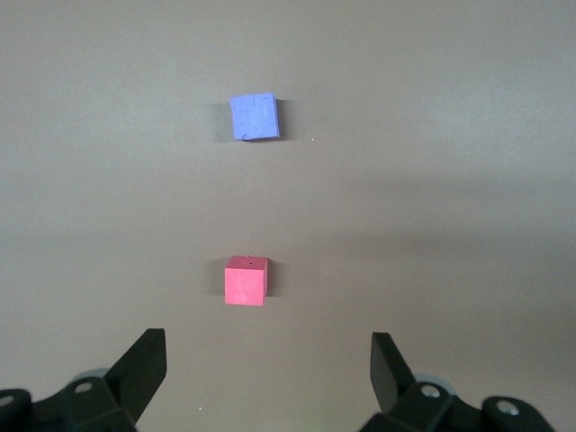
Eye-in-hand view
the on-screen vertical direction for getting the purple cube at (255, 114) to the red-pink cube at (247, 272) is down
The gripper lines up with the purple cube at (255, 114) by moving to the left.
